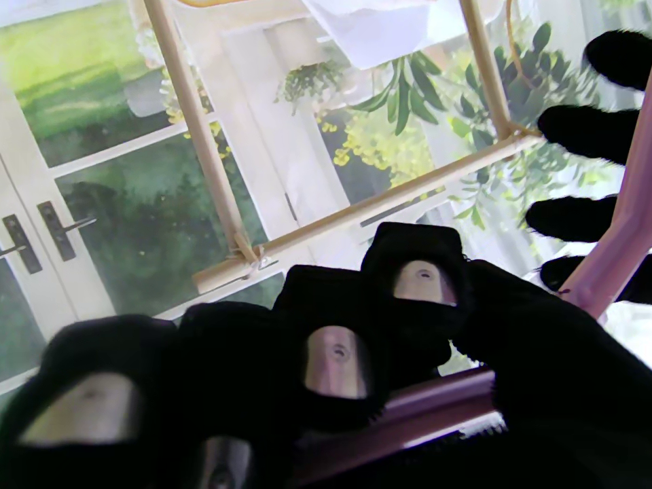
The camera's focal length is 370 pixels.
Compare the depth of the surface at x=404, y=138 and the surface at x=257, y=121; which is closer to the camera?
The surface at x=257, y=121.
How far from the camera would you say the surface at x=253, y=219 is in inches? A rough figure will do. Spell it out.
Twenty inches.
Could you check if the surface at x=329, y=227 is closer to the camera than 20 inches? Answer yes or no.
Yes.
Not the pixel distance, the real one: how far is the surface at x=404, y=138 from the surface at x=329, y=227 in inches? A rough figure will do. Spell it out.
Fourteen inches.
camera to the surface at x=453, y=66 longer than camera to the surface at x=60, y=68? Answer yes or no.
Yes.
